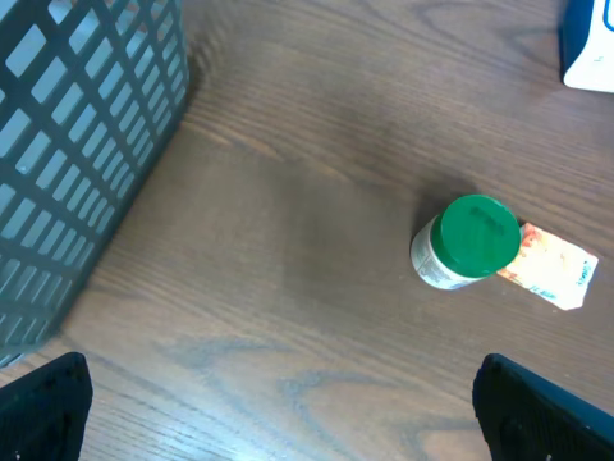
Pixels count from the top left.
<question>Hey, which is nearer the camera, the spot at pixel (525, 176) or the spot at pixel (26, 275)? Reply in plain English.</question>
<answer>I'd say the spot at pixel (26, 275).</answer>
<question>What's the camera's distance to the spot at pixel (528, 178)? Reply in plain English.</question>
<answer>The depth is 456 millimetres.</answer>
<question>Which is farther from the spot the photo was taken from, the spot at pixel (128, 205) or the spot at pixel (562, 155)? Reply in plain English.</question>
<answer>The more distant is the spot at pixel (562, 155).</answer>
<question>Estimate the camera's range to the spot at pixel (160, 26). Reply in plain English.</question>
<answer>Roughly 304 millimetres from the viewpoint.</answer>
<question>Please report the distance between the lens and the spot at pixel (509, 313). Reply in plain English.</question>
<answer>The spot at pixel (509, 313) sits about 412 millimetres away.</answer>
